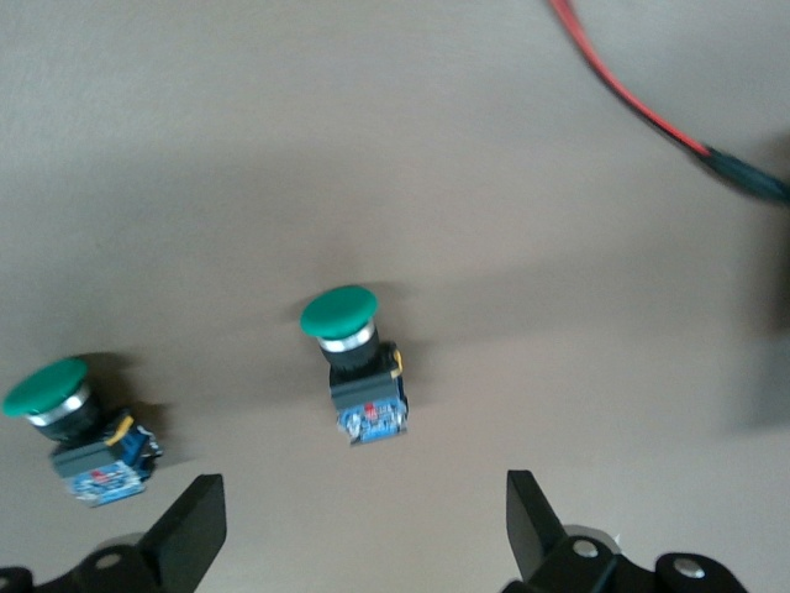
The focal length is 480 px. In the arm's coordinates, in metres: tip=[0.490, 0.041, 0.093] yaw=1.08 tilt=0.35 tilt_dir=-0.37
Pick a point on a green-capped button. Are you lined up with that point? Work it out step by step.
Green-capped button: at (341, 311)
Where the gripper would land: (370, 359)
Gap right in the image ≈ -0.013 m
Gap up in the image ≈ 0.025 m
Image right, in the arm's axes = (cos(yaw), sin(yaw)) = (cos(1.08), sin(1.08)) = (0.471, 0.882)
Image up, in the arm's axes = (-sin(yaw), cos(yaw)) = (-0.882, 0.471)
Move = gap right × image right + gap up × image up = -0.013 × (0.471, 0.882) + 0.025 × (-0.882, 0.471) = (-0.028, 0.000) m
Target = tip + move = (0.490, 0.041) + (-0.028, 0.000) = (0.462, 0.041) m
Distance to move = √((-0.028)² + 0.000²) = 0.028 m
Lined up (within 0.02 m)? 0.028 ≥ 0.02, so no
